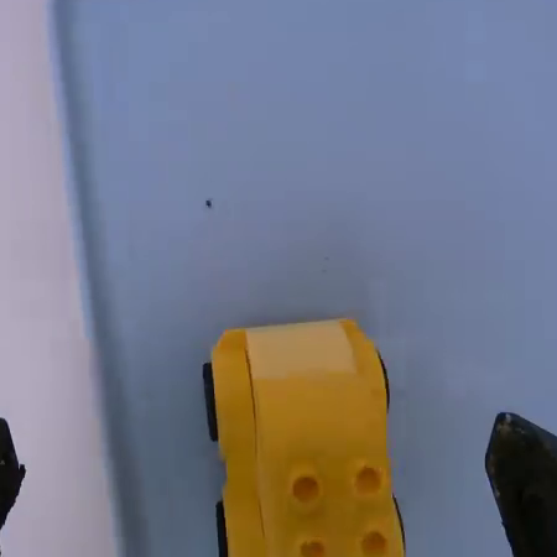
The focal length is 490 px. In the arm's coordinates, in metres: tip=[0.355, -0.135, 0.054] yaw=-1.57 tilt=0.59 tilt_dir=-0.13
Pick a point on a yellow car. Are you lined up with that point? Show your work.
Yellow car: at (315, 438)
Where the gripper would land: (240, 410)
Error right in the picture ≈ 0.018 m
Error up in the picture ≈ -0.005 m
Picture right, in the arm's axes = (cos(yaw), sin(yaw)) = (cos(-1.57), sin(-1.57)) = (0.001, -1.000)
Picture up, in the arm's axes = (-sin(yaw), cos(yaw)) = (1.000, 0.001)
Move = error right · picture right + error up · picture up = 0.018 · (0.001, -1.000) + (-0.005) · (1.000, 0.001) = (-0.005, -0.018) m
Goal = tip + move = (0.355, -0.135) + (-0.005, -0.018) = (0.350, -0.153) m
Distance to move = √((-0.005)² + (-0.018)²) = 0.019 m
Lined up (within 0.02 m)? 0.019 < 0.02, so yes
